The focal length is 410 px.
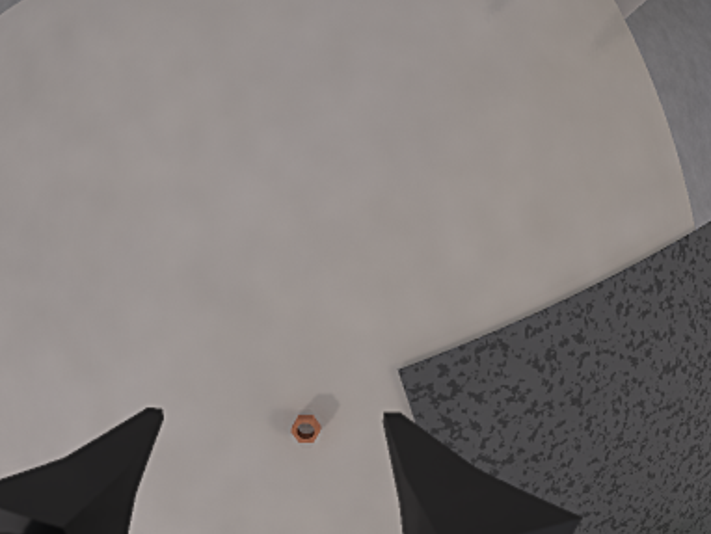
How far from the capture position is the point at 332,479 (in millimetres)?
200

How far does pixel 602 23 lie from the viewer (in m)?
0.205

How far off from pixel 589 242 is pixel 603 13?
156mm

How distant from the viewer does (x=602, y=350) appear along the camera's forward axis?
20.4 cm

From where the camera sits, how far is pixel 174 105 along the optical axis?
0.194 meters

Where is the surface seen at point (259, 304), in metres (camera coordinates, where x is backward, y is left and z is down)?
(-0.198, 0.047, 0.018)

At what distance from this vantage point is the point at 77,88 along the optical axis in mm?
191

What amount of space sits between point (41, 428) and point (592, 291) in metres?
0.337

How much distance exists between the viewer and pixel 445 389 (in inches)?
7.87

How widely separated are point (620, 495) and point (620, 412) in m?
0.065

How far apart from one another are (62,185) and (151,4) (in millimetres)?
122

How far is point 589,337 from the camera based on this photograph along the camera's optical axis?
0.203 m

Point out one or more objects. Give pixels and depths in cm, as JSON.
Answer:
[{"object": "nut", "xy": [306, 436], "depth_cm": 19.6}]

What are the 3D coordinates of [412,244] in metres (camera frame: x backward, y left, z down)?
(-0.201, -0.028, -0.011)

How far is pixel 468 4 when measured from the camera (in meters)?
0.201
